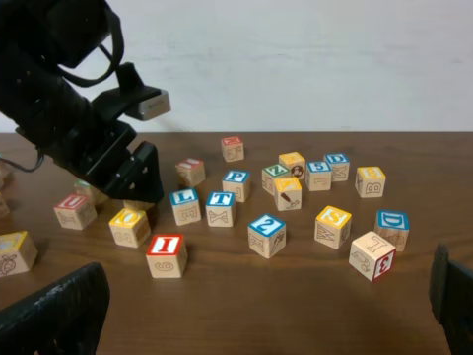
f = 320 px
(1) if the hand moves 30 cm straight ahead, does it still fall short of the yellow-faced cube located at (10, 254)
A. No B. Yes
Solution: A. No
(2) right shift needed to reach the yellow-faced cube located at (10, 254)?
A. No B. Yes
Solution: A. No
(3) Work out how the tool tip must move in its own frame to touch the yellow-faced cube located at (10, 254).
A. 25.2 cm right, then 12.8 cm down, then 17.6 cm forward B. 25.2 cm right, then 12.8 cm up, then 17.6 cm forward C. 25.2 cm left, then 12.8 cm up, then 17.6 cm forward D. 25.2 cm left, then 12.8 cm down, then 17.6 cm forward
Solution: D. 25.2 cm left, then 12.8 cm down, then 17.6 cm forward
